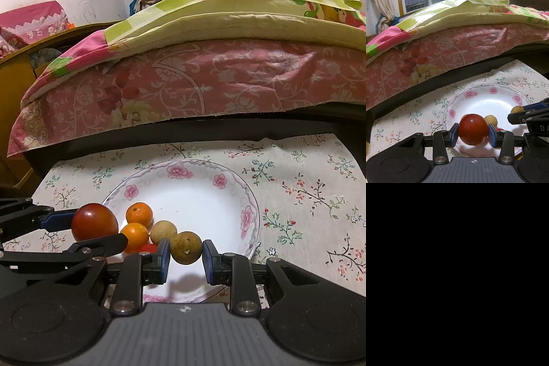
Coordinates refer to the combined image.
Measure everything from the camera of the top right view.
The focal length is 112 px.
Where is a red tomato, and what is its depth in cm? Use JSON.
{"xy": [473, 131], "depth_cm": 12.4}
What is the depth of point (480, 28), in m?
0.290
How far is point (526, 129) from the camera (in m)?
0.194
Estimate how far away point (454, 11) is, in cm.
26.7
